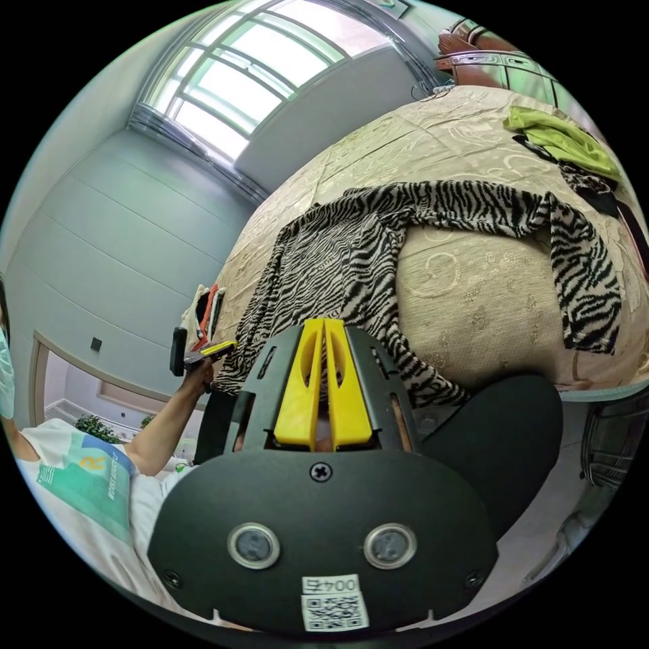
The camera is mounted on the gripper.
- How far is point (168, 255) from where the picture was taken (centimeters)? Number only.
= 145.0
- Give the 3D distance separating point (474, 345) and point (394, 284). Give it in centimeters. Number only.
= 16.2
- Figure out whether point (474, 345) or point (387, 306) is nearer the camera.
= point (474, 345)
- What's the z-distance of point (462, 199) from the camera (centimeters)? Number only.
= 26.6
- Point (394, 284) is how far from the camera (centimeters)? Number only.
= 30.8
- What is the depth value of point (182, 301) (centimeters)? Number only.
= 155.1
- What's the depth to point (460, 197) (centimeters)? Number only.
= 26.6
